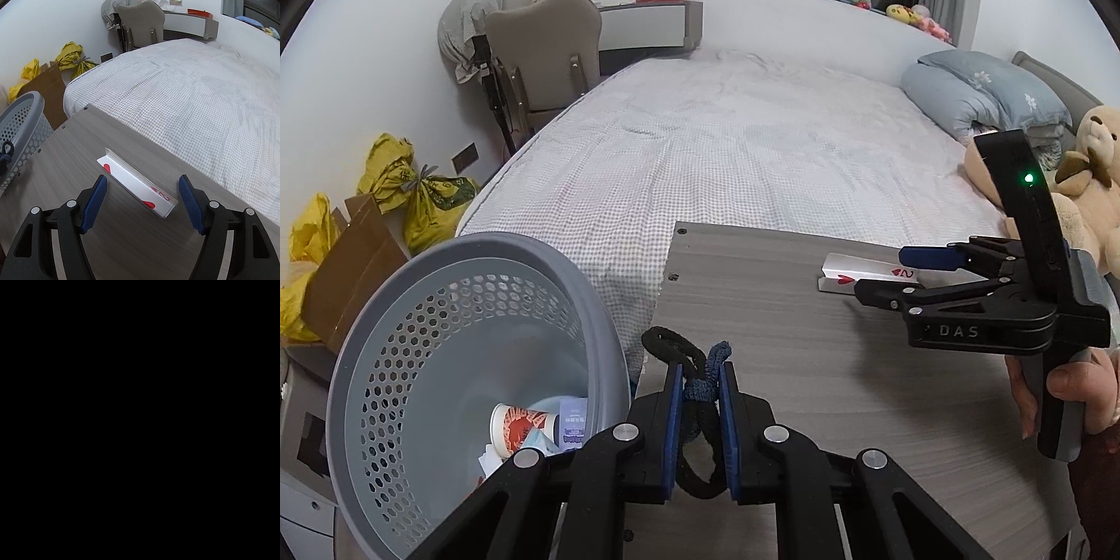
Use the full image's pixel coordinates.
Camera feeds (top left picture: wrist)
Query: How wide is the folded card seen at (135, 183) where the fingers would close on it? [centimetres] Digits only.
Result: 2.1
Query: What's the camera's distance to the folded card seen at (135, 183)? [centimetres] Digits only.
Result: 12.0
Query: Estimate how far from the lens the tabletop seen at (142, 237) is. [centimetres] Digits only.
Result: 10.4
